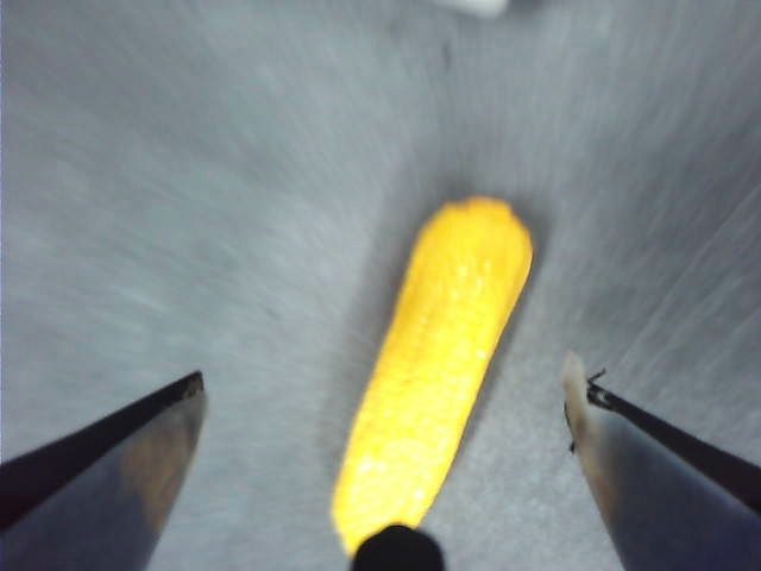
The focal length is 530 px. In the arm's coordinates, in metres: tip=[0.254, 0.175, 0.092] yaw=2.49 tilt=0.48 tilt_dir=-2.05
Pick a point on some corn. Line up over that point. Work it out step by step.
Corn: at (439, 363)
Going straight down, the gripper lands at: (403, 371)
Gap right in the picture ≈ 0.014 m
Gap up in the picture ≈ 0.003 m
Picture right, in the arm's axes = (cos(yaw), sin(yaw)) = (cos(2.49), sin(2.49)) = (-0.795, 0.606)
Picture up, in the arm's axes = (-sin(yaw), cos(yaw)) = (-0.606, -0.795)
Move = gap right × picture right + gap up × picture up = 0.014 × (-0.795, 0.606) + 0.003 × (-0.606, -0.795) = (-0.013, 0.006) m
New position = tip + move = (0.254, 0.175) + (-0.013, 0.006) = (0.241, 0.181) m
Length of the move = √((-0.013)² + 0.006²) = 0.014 m
Lined up already (within 0.02 m)? 0.014 < 0.02, so yes
